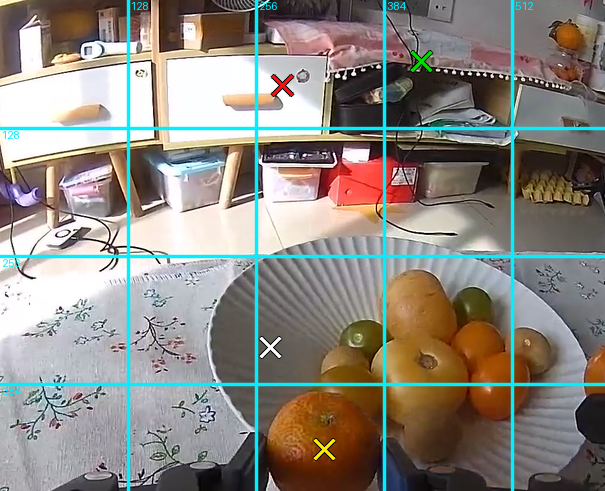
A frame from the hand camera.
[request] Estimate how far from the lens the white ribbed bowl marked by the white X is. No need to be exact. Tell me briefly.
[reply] Close to 25 centimetres.
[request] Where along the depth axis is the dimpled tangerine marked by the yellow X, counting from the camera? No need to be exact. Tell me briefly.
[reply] 12 centimetres or so.
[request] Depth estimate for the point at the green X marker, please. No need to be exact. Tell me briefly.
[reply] Around 109 centimetres.
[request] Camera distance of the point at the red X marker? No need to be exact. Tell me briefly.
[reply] Roughly 105 centimetres from the viewpoint.
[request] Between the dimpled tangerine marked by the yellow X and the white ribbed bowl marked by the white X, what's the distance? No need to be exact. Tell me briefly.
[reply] Approximately 13 centimetres.
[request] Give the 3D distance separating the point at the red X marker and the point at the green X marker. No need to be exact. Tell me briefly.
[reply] Close to 34 centimetres.
